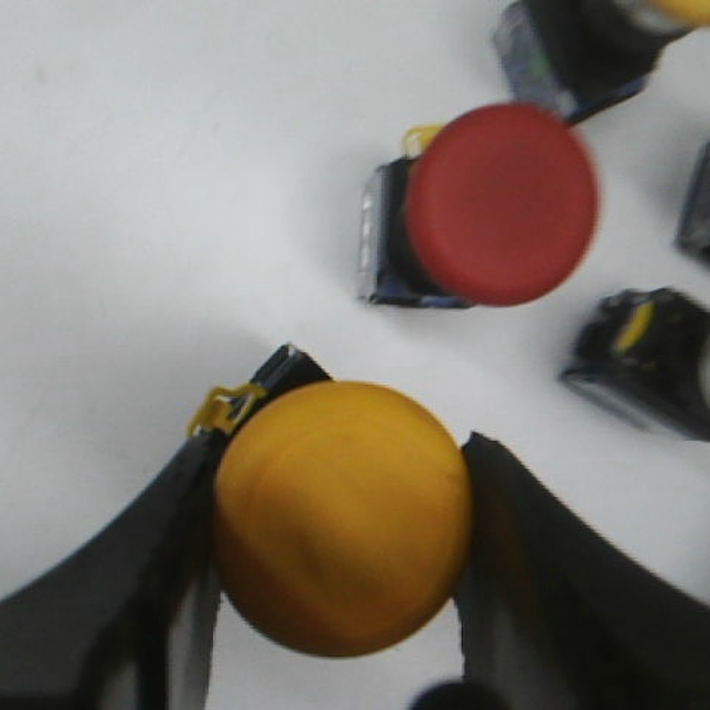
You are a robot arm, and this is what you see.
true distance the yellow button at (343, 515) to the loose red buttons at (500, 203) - 68 mm
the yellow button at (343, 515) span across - 38 mm
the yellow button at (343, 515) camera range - 106 mm
